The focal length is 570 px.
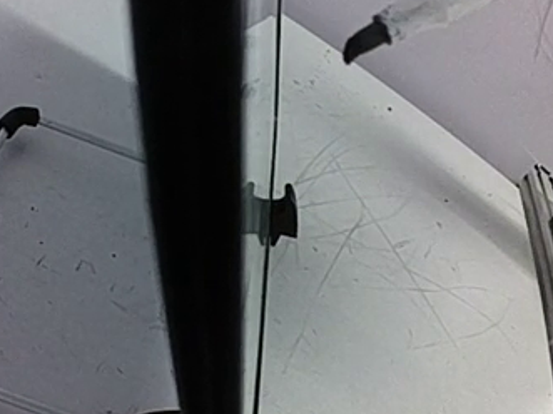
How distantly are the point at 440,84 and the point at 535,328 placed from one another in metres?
0.337

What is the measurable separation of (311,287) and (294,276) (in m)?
0.012

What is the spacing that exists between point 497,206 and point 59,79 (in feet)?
1.499

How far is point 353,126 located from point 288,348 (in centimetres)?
28.6

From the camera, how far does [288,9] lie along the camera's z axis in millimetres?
674

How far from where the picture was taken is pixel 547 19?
1.963 feet

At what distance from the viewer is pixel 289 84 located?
0.509 meters

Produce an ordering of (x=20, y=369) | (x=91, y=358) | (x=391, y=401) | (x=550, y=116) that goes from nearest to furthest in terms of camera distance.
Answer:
(x=20, y=369) → (x=91, y=358) → (x=391, y=401) → (x=550, y=116)

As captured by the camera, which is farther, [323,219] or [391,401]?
[323,219]

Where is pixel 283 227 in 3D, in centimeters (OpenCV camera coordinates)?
(0.4, 1.2, 32.8)

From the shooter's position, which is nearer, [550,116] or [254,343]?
[254,343]

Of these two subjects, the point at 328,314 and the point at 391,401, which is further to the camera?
the point at 328,314

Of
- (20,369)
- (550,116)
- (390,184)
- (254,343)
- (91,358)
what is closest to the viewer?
(20,369)

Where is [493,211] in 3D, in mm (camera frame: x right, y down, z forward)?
(226, 5, 564)

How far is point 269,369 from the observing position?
0.875 ft

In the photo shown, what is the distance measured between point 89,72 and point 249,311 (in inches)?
7.67

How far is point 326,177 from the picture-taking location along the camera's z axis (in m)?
0.425

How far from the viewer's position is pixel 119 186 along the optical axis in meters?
0.298

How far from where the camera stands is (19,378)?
0.194 metres

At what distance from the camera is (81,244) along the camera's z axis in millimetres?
258

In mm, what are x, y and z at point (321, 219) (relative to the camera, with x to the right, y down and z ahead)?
(30, 8, 381)

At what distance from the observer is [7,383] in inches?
7.50

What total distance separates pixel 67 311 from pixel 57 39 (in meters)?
0.223
